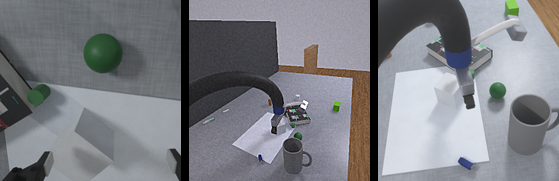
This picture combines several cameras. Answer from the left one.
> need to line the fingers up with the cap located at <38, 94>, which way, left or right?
Easy: left.
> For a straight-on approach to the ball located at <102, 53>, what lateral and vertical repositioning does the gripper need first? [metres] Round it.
It needs 0.01 meters left and 0.09 meters up.
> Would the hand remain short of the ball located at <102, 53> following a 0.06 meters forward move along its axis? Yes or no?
No.
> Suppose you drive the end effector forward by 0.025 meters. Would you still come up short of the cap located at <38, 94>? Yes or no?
Yes.
